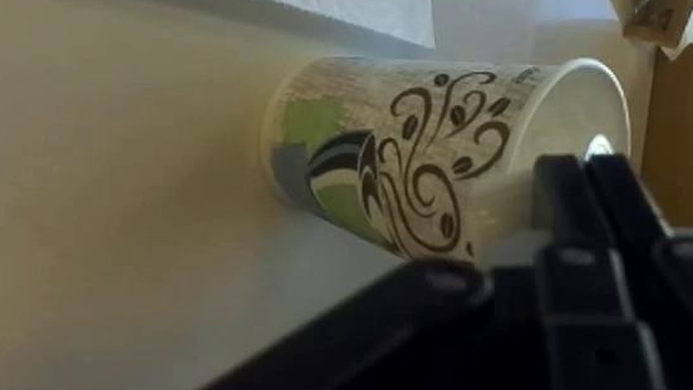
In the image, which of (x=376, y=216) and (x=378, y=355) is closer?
(x=378, y=355)

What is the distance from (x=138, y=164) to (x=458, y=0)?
18.7 cm

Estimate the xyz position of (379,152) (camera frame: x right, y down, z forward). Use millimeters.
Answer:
(11, -14, 303)

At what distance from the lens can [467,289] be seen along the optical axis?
0.119 m

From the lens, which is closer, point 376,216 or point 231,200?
point 376,216

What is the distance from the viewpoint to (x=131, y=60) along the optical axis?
0.972 ft

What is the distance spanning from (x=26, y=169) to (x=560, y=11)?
322 mm

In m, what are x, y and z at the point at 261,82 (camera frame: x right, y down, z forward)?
(-0.031, -0.042, 0.341)

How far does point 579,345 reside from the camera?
0.330ft

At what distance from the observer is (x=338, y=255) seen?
40.0cm

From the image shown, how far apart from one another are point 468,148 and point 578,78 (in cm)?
5.3

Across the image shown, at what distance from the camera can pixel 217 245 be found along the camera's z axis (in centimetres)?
34.6

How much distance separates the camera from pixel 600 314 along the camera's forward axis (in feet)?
0.360

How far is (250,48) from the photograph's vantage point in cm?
33.2

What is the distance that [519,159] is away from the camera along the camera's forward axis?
0.268 meters

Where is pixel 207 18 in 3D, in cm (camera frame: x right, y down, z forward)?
(-4.7, -6.1, 31.5)

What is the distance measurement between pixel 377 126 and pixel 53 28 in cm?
10.5

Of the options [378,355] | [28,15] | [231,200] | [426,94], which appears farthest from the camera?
[231,200]

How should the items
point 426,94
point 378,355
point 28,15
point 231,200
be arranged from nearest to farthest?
point 378,355 < point 28,15 < point 426,94 < point 231,200

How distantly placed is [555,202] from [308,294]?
251 mm

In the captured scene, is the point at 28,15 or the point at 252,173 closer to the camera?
the point at 28,15

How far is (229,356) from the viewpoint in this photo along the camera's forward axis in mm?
367

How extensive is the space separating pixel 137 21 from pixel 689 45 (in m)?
0.436
